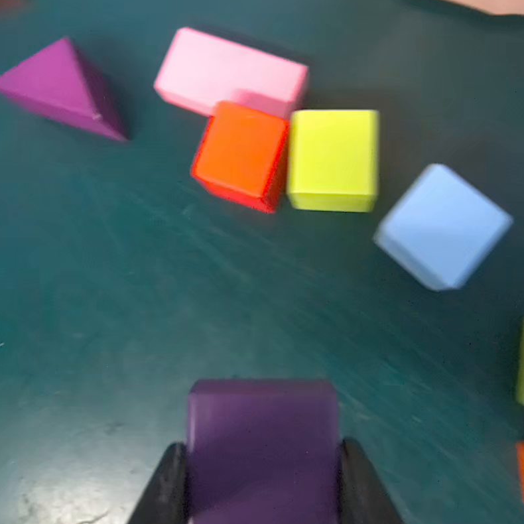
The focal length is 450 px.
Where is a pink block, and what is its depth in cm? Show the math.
Position in the image: (209, 71)
Opposite edges: (164, 60), (299, 104)
Apparent span = √((299 - 164)² + (104 - 60)²) = 142 px
True span ≈ 6.4 cm
Distance from the camera = focal length · true span / apparent span = 450 · 6.4 / 142 = 20.3 cm
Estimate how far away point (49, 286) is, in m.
0.20
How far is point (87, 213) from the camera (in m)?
0.21
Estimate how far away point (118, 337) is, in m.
0.19
